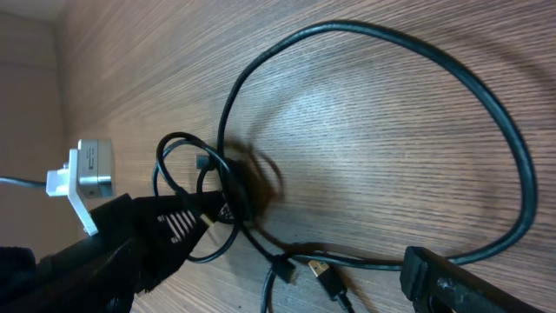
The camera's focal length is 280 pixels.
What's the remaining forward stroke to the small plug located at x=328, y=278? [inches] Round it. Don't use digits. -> Three inches.
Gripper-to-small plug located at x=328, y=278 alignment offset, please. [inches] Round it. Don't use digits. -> Two inches right, then four inches down.
